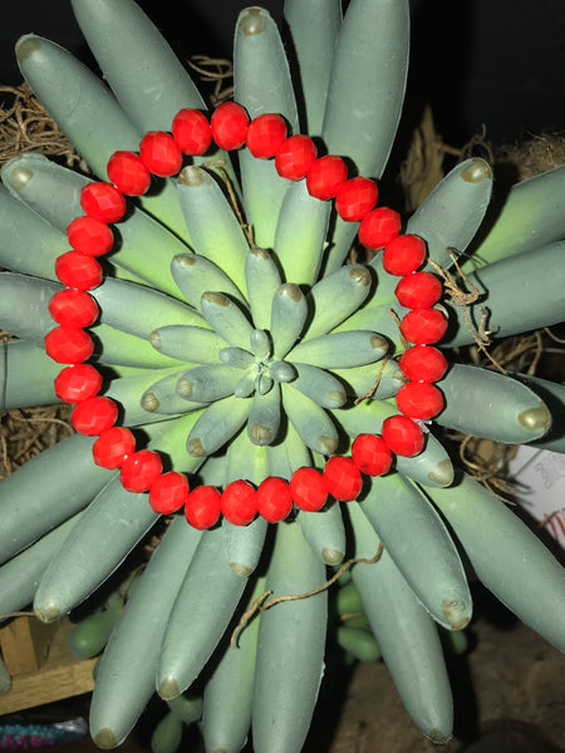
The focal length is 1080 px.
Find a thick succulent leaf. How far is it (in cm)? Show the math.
Position in the image: (403, 635)
Opposite edges: (350, 505), (446, 741)
Size in pixels = √((446 − 350)² + (741 − 505)²) = 255 px
Physical size ≈ 4.9 cm
Distance from the camera = focal length × physical size ÷ size in pixels = 1080 × 4.9 ÷ 255 = 20.8 cm
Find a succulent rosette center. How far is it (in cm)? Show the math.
Position in the image: (263, 355)
Opposite edges: (147, 390), (376, 333)
Size in pixels = √((376 − 147)² + (390 − 333)²) = 236 px
Physical size ≈ 4.3 cm
Distance from the camera = focal length × physical size ÷ size in pixels = 1080 × 4.3 ÷ 236 = 19.7 cm
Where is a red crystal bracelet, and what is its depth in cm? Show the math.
Position in the image: (350, 211)
Opposite edges: (151, 132), (335, 497)
Size in pixels = √((335 − 151)² + (497 − 132)²) = 409 px
Physical size ≈ 7.6 cm
Distance from the camera = focal length × physical size ÷ size in pixels = 1080 × 7.6 ÷ 409 = 20.1 cm
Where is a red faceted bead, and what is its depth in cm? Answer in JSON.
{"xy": [73, 308], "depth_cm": 19.8}
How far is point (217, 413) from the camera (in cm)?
20.1
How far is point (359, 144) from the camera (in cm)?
20.4
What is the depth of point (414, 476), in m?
0.20
